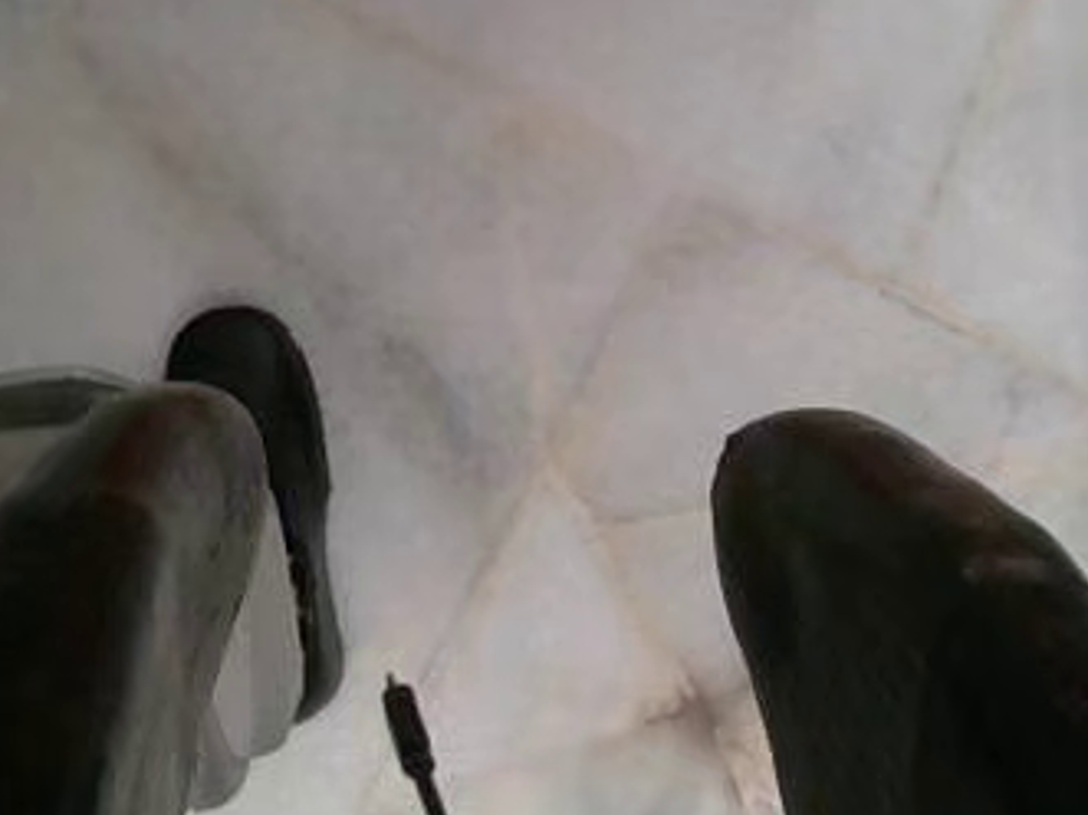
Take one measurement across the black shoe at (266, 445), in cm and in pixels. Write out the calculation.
Actual span ≈ 17.6 cm
Opposite edges: (216, 311), (344, 653)
Span in the image = √((344 - 216)² + (653 - 311)²) = 365 px
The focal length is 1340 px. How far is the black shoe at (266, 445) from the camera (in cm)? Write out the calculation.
Depth = focal length × actual span / span in the image = 1340 × 17.6 / 365 = 64.6 cm
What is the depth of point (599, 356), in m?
0.63
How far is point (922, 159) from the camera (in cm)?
62.2
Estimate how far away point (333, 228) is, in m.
0.63
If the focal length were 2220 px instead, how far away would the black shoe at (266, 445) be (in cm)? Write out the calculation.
Depth = focal length × actual span / span in the image = 2220 × 17.6 / 365 = 107.0 cm
